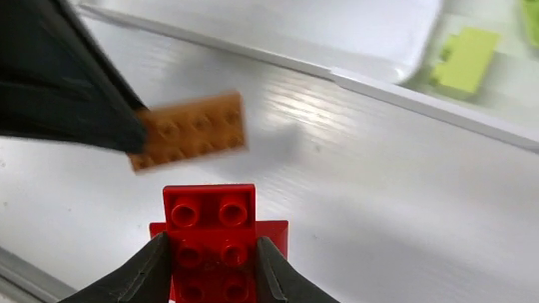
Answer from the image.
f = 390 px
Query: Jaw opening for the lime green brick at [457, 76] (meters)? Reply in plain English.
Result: I'd estimate 0.025 meters.
